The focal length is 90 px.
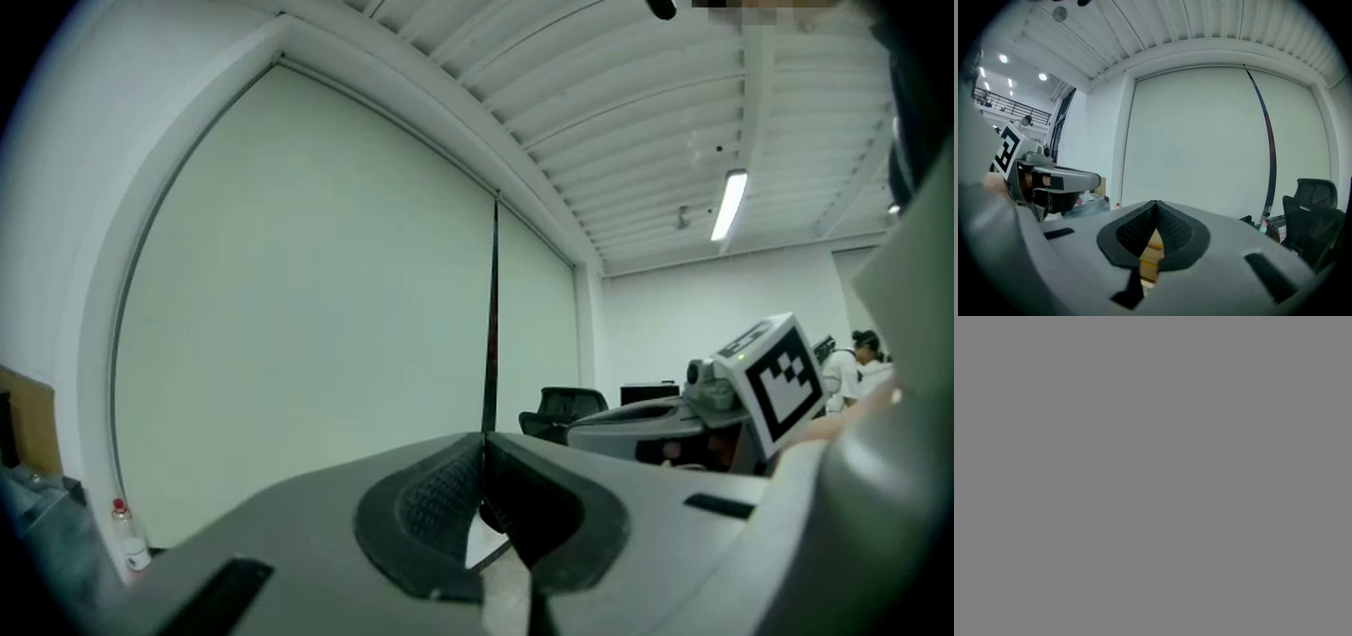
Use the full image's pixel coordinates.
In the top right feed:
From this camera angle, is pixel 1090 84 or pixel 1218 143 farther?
pixel 1090 84

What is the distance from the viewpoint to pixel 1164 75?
1.177 metres

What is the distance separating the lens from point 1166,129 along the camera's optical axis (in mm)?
1037

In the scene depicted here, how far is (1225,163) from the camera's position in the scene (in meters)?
0.788

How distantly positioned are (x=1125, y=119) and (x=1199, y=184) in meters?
1.215

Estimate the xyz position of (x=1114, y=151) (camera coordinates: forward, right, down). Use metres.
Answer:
(1.032, -0.498, -0.034)

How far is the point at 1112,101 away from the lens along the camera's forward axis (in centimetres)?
122.2

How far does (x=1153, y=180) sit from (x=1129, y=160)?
0.405 m

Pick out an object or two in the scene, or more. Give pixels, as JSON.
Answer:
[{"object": "wooden shelf", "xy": [1149, 255]}]

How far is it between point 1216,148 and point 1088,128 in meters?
1.855

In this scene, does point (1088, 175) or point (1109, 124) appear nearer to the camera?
point (1088, 175)

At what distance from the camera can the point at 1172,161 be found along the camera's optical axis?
0.968 meters

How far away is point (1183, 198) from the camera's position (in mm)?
876

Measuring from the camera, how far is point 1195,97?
968mm

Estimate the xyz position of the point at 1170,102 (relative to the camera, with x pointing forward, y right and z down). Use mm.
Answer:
(1070, 183, -661)

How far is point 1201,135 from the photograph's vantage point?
900 mm

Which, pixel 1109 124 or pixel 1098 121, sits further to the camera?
pixel 1098 121

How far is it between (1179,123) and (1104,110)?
1.170 meters
